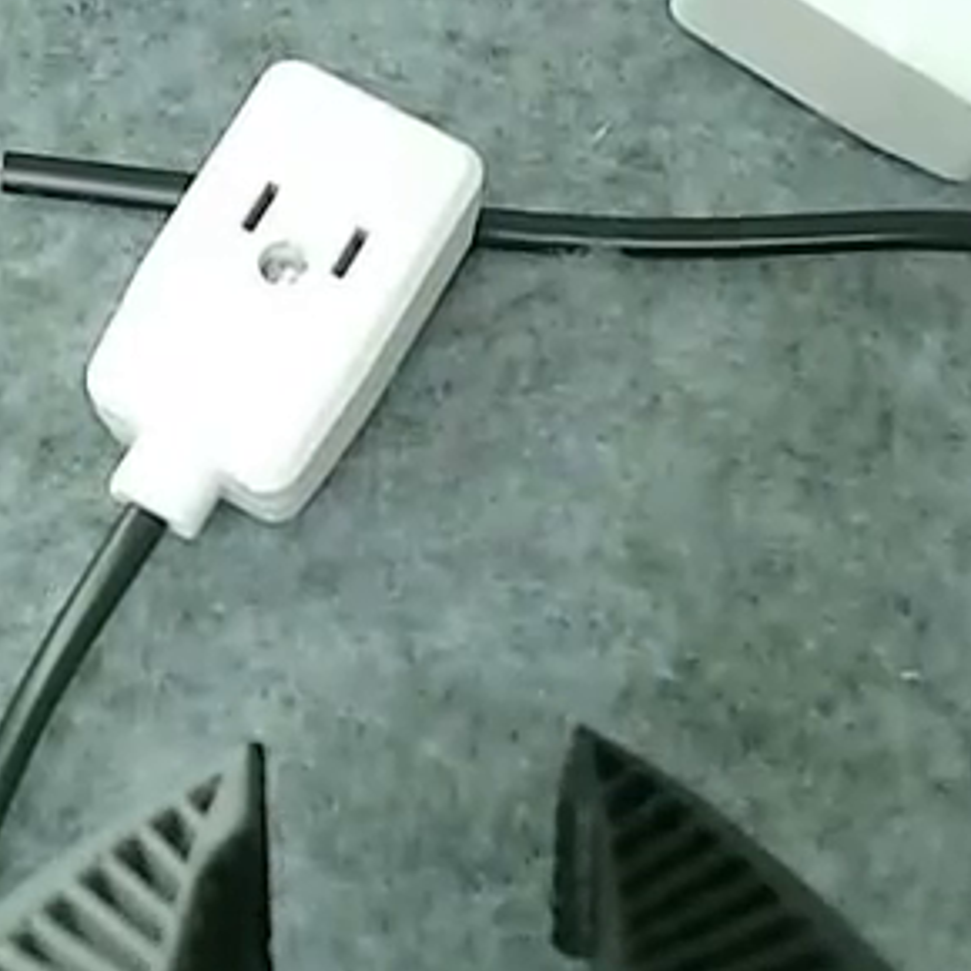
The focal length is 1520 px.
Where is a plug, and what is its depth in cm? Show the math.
Position in the image: (306, 252)
Edge pixels: (153, 511), (392, 107)
Span in pixels = sqrt((392 - 153)**2 + (511 - 107)**2) = 469 px
Physical span ~ 4.9 cm
Depth = focal length * physical span / span in pixels = 1520 * 4.9 / 469 = 15.9 cm
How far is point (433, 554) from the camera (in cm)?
16.7
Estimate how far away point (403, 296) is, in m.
0.15
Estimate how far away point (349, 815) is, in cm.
16.0
